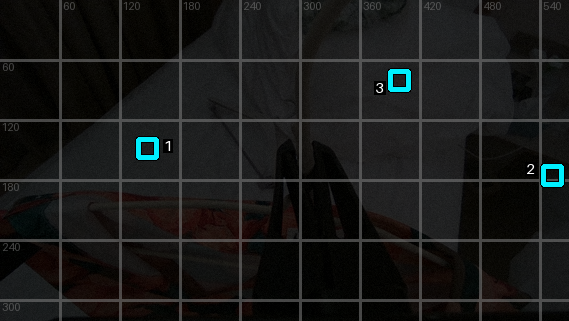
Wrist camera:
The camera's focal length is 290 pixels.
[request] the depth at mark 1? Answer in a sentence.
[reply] Mark 1 is at a depth of 90.5 cm.
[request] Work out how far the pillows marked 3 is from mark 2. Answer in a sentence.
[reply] As the crow flies, the pillows marked 3 to mark 2 is 103.1 cm.
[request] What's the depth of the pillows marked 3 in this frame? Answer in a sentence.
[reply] The distance between the camera and the pillows marked 3 comes out to 85.2 cm.
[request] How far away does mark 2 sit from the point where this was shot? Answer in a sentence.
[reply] In this image, the depth of mark 2 is roughly 129.7 cm.
